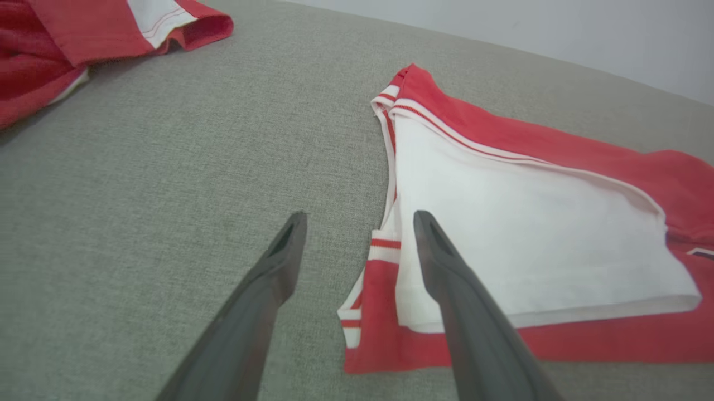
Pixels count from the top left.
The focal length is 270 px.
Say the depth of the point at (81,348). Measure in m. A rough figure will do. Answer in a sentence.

The point at (81,348) is at a depth of 0.11 metres.

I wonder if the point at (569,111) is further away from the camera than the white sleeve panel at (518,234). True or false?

true

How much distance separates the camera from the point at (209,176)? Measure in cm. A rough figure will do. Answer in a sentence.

The camera is separated from the point at (209,176) by 16 centimetres.

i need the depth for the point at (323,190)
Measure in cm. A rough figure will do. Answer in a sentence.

Measured from the camera, the point at (323,190) is 16 centimetres away.

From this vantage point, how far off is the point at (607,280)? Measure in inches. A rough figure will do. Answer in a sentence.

The distance from the camera to the point at (607,280) is 6 inches.

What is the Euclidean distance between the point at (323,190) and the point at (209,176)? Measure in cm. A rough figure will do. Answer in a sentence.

The distance from the point at (323,190) to the point at (209,176) is 7 centimetres.

